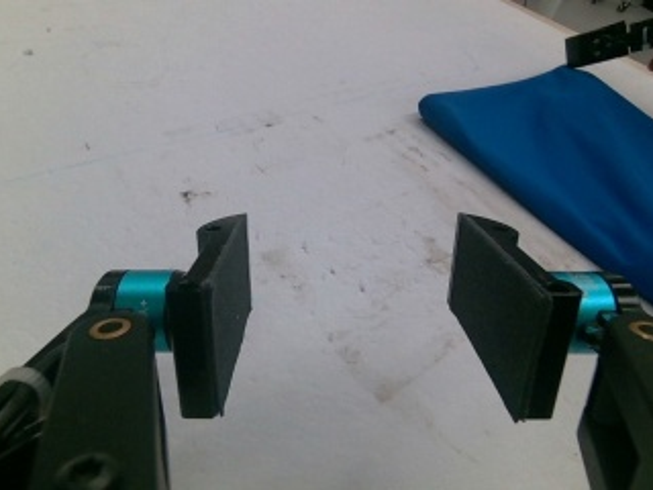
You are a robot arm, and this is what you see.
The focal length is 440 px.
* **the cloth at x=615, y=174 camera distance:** 11.2 inches
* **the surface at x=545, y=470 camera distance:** 5.8 inches
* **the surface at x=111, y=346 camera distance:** 2.5 inches
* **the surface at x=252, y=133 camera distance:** 9.6 inches
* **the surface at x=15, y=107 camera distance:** 8.6 inches
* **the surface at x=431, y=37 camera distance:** 16.1 inches
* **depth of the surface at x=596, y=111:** 12.8 inches
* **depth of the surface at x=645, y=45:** 12.9 inches
